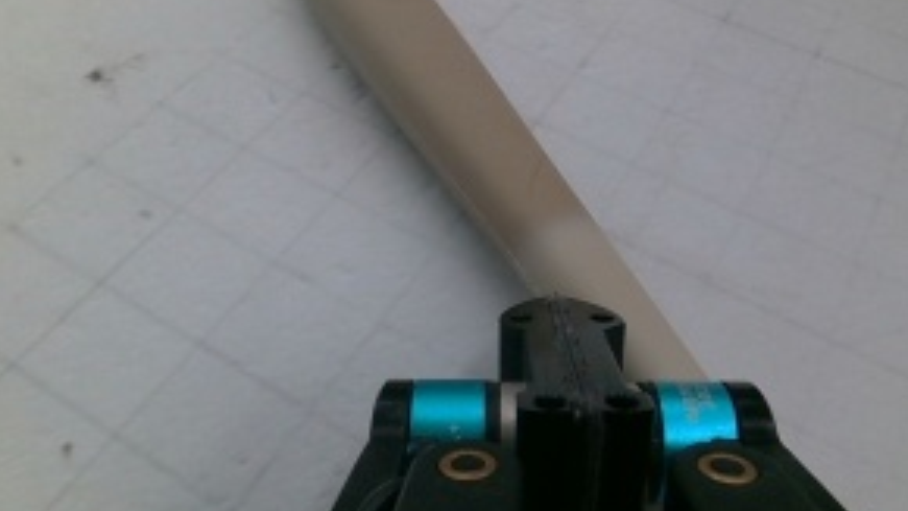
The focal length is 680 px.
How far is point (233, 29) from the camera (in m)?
0.161
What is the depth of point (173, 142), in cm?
14.2
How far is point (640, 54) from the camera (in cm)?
16.3
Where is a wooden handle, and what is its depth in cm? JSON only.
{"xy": [389, 26], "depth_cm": 14.1}
